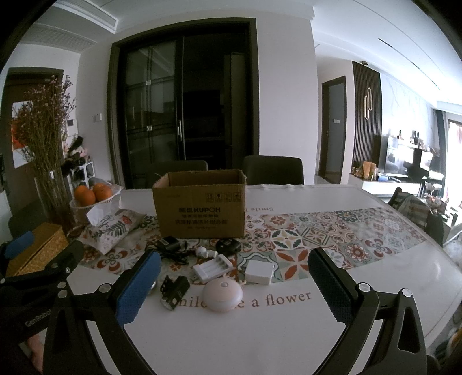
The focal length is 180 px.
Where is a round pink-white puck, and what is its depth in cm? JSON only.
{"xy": [221, 296], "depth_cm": 26.5}
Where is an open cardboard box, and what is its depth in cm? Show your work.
Location: (201, 206)
Opposite edges: (154, 205), (245, 203)
Size in pixels = √((245 - 154)² + (205 - 203)²) = 91 px
Actual size ≈ 22.7 cm
Depth = focal length × actual size / size in pixels = 180 × 22.7 / 91 = 44.9 cm
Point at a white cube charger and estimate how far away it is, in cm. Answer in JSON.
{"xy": [259, 271], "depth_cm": 32.7}
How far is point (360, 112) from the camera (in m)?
2.06
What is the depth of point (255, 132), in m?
1.54
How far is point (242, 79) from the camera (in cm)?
152.9
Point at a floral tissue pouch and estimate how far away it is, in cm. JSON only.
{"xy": [111, 228], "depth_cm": 40.9}
